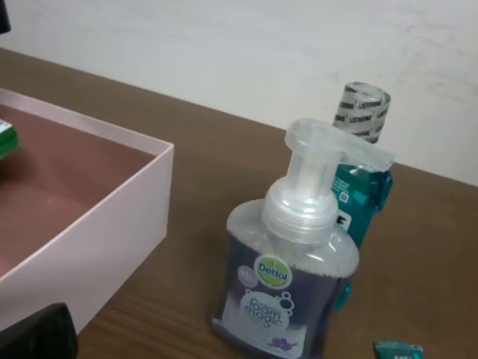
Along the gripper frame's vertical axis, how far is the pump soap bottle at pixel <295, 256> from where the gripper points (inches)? Shift 2.7 in down.
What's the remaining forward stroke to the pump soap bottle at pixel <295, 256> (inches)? Around 4.9 in to go.
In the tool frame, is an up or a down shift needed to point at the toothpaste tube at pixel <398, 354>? It's down.
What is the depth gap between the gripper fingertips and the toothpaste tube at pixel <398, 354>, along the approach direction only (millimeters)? I'd say 148 mm.
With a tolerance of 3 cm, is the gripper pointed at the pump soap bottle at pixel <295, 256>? no
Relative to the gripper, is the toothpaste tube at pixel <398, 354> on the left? no
